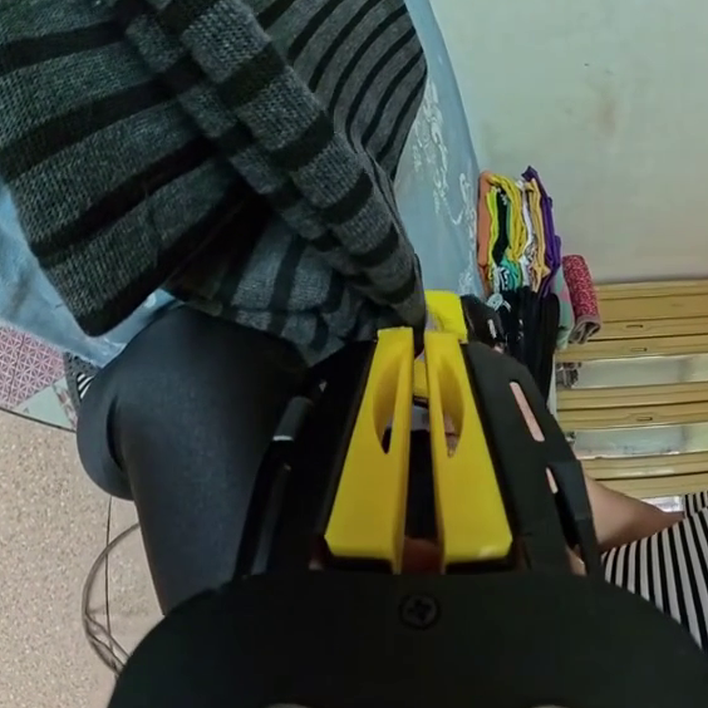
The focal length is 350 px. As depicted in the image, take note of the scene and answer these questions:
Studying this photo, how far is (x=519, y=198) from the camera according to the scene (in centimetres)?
104.7

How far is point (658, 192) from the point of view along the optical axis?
1043 mm

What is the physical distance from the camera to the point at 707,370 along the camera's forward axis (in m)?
1.305

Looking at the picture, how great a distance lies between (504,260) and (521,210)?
0.697 feet

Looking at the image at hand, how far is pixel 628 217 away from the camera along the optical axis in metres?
1.250

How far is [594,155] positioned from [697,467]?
166.0cm

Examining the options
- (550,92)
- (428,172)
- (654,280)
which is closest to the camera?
(428,172)

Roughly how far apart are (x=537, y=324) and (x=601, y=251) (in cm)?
110.7

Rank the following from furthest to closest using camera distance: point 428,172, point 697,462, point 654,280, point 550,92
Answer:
1. point 654,280
2. point 697,462
3. point 550,92
4. point 428,172

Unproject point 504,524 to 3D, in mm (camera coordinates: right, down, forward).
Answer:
(29, 35, 62)

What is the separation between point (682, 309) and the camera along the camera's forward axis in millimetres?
1438

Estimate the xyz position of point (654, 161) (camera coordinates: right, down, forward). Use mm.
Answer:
(1144, -772, 915)

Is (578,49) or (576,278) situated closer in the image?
(578,49)

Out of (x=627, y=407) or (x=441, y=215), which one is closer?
(x=441, y=215)

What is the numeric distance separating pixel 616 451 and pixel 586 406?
0.310 metres

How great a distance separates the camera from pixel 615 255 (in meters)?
1.523

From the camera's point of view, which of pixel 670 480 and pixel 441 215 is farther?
pixel 670 480

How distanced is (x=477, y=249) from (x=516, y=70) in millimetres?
623

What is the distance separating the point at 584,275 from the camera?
53.35 inches

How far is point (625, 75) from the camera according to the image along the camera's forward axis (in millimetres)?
671

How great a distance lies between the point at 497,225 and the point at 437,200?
498 mm

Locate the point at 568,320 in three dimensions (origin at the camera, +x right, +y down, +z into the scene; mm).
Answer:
(914, -143, 1326)

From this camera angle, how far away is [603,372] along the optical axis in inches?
64.50
